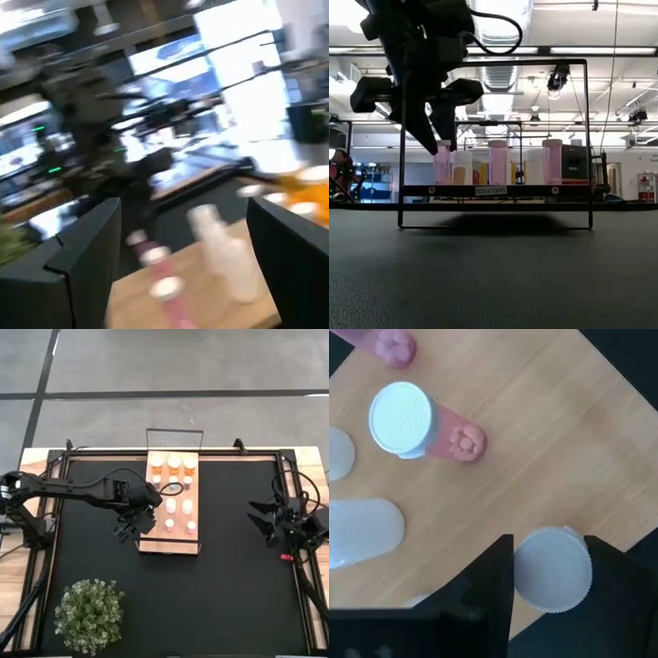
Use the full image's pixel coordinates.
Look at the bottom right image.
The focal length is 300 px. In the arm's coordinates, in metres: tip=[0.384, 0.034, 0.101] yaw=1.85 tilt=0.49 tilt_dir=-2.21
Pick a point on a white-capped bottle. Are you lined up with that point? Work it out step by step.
White-capped bottle: at (553, 568)
Where the gripper would land: (549, 547)
Error right in the image ~ 0.005 m
Error up in the image ~ -0.004 m
Image right, in the arm's axes = (cos(yaw), sin(yaw)) = (cos(1.85), sin(1.85)) = (-0.276, 0.961)
Image up, in the arm's axes = (-sin(yaw), cos(yaw)) = (-0.961, -0.276)
Move = error right * image right + error up * image up = 0.005 * (-0.276, 0.961) + (-0.004) * (-0.961, -0.276) = (0.002, 0.006) m
New position = tip + move = (0.384, 0.034) + (0.002, 0.006) = (0.386, 0.040) m
Length of the move = sqrt(0.002**2 + 0.006**2) = 0.006 m
Lined up (within 0.02 m)? 0.006 < 0.02, so yes
